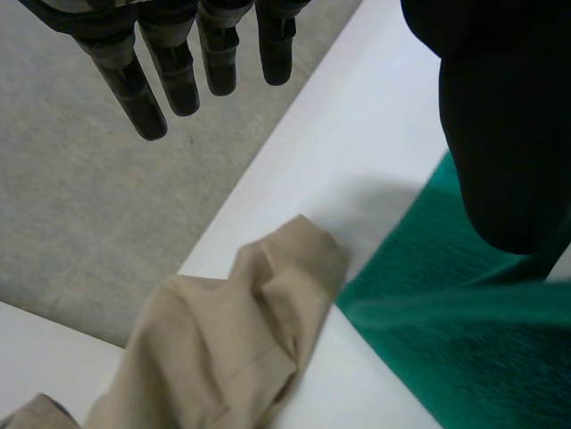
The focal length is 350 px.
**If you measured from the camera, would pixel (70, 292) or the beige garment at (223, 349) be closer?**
The beige garment at (223, 349).

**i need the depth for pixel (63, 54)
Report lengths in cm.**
47.6 centimetres.

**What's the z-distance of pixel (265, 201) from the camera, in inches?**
16.7 inches.

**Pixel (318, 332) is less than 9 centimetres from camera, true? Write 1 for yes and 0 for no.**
0

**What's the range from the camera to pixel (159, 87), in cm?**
52.0 centimetres.

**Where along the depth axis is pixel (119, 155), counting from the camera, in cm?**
52.9 centimetres.

